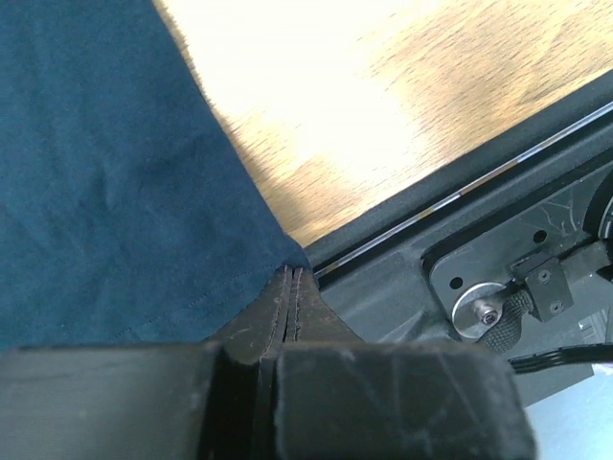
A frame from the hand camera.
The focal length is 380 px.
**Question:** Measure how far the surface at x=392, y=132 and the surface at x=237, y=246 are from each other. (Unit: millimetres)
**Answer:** 75

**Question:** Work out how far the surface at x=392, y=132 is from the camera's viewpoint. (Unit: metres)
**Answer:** 0.144

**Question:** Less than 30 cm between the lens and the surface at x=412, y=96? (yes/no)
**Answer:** yes

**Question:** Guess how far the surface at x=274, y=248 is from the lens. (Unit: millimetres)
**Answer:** 149

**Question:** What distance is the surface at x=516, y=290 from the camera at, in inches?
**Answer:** 6.7

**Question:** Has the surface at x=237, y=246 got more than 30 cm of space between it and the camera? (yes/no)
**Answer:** no

